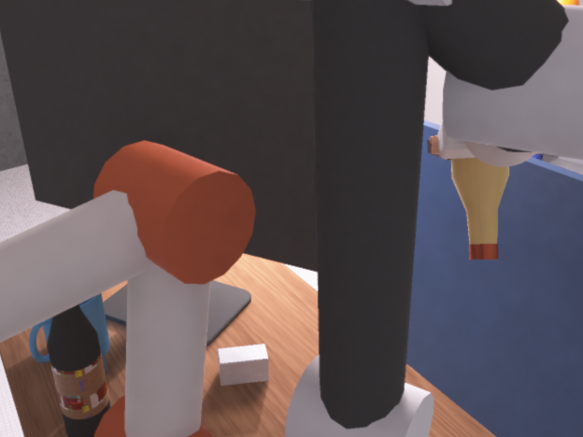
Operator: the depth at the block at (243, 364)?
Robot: That's 833 mm.
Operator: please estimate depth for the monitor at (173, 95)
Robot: The monitor at (173, 95) sits about 831 mm away.
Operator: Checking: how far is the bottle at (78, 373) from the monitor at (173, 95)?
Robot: I get 387 mm.
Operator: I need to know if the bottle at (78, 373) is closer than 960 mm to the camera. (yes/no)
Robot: Yes
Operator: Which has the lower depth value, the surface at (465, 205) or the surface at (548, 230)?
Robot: The surface at (465, 205) is closest.
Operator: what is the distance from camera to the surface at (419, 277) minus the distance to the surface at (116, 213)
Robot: It's 699 mm deeper.
